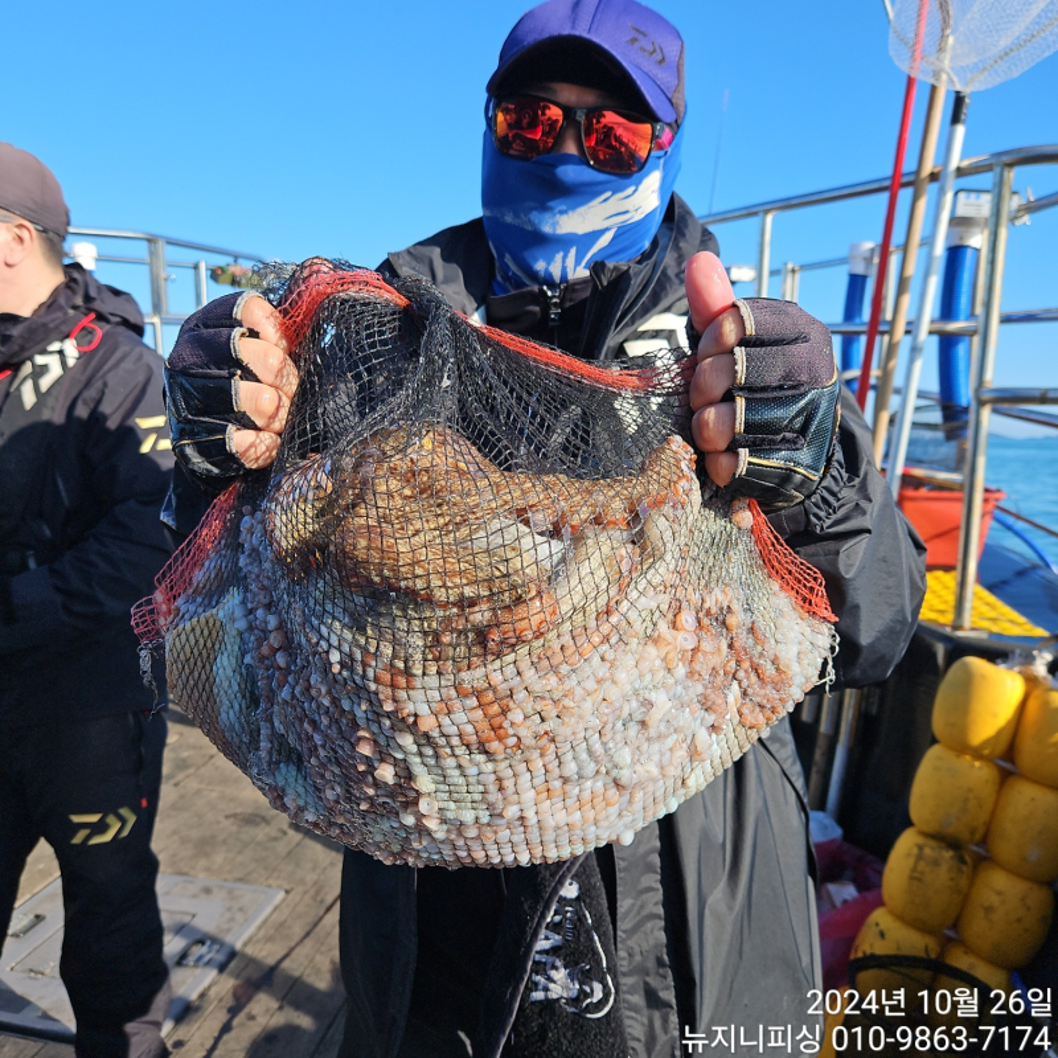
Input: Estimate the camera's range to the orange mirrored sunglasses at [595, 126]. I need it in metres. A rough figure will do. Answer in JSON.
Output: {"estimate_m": 0.78}
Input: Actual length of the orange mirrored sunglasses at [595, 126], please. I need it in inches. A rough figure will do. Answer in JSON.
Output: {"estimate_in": 6}
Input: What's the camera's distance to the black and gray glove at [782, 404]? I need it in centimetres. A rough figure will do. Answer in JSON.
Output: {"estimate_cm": 56}
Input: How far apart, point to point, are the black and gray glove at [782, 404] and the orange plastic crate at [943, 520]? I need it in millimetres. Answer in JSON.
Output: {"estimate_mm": 1265}
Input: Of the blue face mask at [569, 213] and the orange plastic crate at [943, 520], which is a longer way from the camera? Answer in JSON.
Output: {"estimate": "orange plastic crate"}
